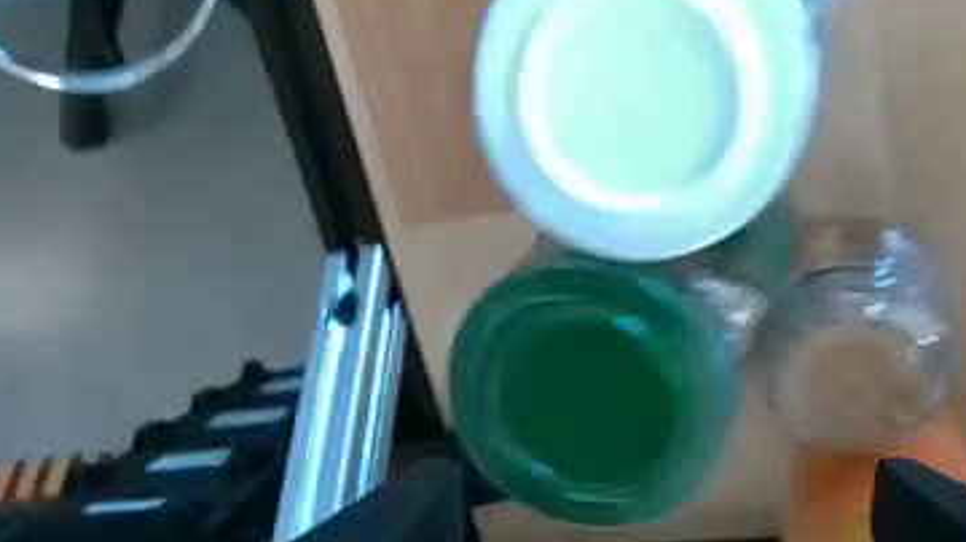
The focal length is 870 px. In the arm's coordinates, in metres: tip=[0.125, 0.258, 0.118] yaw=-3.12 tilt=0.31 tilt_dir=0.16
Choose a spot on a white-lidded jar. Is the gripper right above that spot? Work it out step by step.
White-lidded jar: pixel (648, 36)
Spot straight below the gripper: (713, 414)
Offset right in the picture ≈ -0.011 m
Offset up in the picture ≈ 0.052 m
Picture right, in the arm's axes = (cos(yaw), sin(yaw)) = (cos(-3.12), sin(-3.12)) = (-1.000, -0.022)
Picture up, in the arm's axes = (-sin(yaw), cos(yaw)) = (0.022, -1.000)
Move = offset right × picture right + offset up × picture up = -0.011 × (-1.000, -0.022) + 0.052 × (0.022, -1.000) = (0.012, -0.052) m
Target = tip + move = (0.125, 0.258) + (0.012, -0.052) = (0.137, 0.206) m
Distance to move = √(0.012² + (-0.052)²) = 0.053 m
Lined up (within 0.02 m)? 0.053 ≥ 0.02, so no
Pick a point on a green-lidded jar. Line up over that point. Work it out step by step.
Green-lidded jar: pixel (594, 376)
Spot straight below the gripper: (713, 414)
Offset right in the picture ≈ -0.018 m
Offset up in the picture ≈ 0.004 m
Picture right, in the arm's axes = (cos(yaw), sin(yaw)) = (cos(-3.12), sin(-3.12)) = (-1.000, -0.022)
Picture up, in the arm's axes = (-sin(yaw), cos(yaw)) = (0.022, -1.000)
Move = offset right × picture right + offset up × picture up = -0.018 × (-1.000, -0.022) + 0.004 × (0.022, -1.000) = (0.018, -0.004) m
Target = tip + move = (0.125, 0.258) + (0.018, -0.004) = (0.143, 0.254) m
Distance to move = √(0.018² + (-0.004)²) = 0.018 m
Lined up before moving (within 0.02 m)? 0.018 < 0.02, so yes
